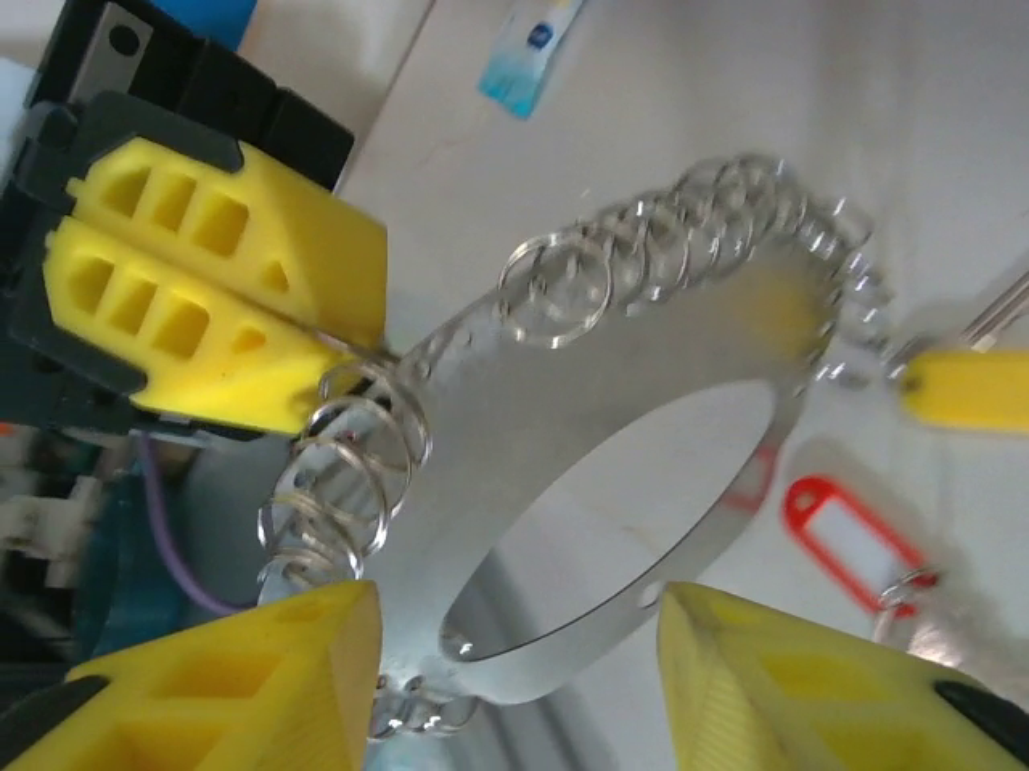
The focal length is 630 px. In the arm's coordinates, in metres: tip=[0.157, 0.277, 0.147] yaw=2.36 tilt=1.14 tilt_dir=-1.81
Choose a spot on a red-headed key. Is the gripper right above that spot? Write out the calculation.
Red-headed key: at (852, 538)
Where the gripper would land: (879, 639)
Offset right in the picture ≈ -0.002 m
Offset up in the picture ≈ 0.029 m
Picture right, in the arm's axes = (cos(yaw), sin(yaw)) = (cos(2.36), sin(2.36)) = (-0.710, 0.704)
Picture up, in the arm's axes = (-sin(yaw), cos(yaw)) = (-0.704, -0.710)
Move = offset right × picture right + offset up × picture up = -0.002 × (-0.710, 0.704) + 0.029 × (-0.704, -0.710) = (-0.019, -0.022) m
Goal = tip + move = (0.157, 0.277) + (-0.019, -0.022) = (0.138, 0.255) m
Distance to move = √((-0.019)² + (-0.022)²) = 0.029 m
Lined up (within 0.02 m)? 0.029 ≥ 0.02, so no
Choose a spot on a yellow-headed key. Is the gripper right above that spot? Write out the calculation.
Yellow-headed key: at (965, 391)
Where the gripper would land: (879, 639)
Offset right in the picture ≈ 0.038 m
Offset up in the picture ≈ 0.063 m
Picture right, in the arm's axes = (cos(yaw), sin(yaw)) = (cos(2.36), sin(2.36)) = (-0.710, 0.704)
Picture up, in the arm's axes = (-sin(yaw), cos(yaw)) = (-0.704, -0.710)
Move = offset right × picture right + offset up × picture up = 0.038 × (-0.710, 0.704) + 0.063 × (-0.704, -0.710) = (-0.071, -0.018) m
Goal = tip + move = (0.157, 0.277) + (-0.071, -0.018) = (0.086, 0.259) m
Distance to move = √((-0.071)² + (-0.018)²) = 0.073 m
Lined up (within 0.02 m)? 0.073 ≥ 0.02, so no
